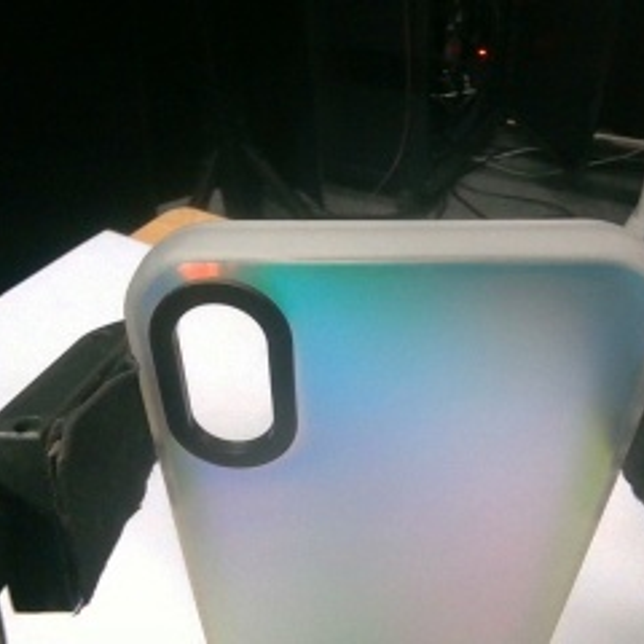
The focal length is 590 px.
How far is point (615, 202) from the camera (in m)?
1.696
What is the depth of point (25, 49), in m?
1.122
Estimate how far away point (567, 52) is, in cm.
154.3
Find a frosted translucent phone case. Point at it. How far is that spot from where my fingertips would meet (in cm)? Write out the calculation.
Where the fingertips would meet: pixel (369, 354), depth ≈ 11.2 cm
Frosted translucent phone case: pixel (390, 524), depth ≈ 9.0 cm
Forward = object depth - fingertip depth = 9.0 - 11.2 = -2.2 cm
Right of the fingertips ≈ 0.2 cm
Down from the fingertips ≈ 2.5 cm
Straight-line distance = sqrt(forward^2 + right^2 + down^2) = sqrt((-2.2)^2 + 0.2^2 + 2.5^2) = 3.3 cm
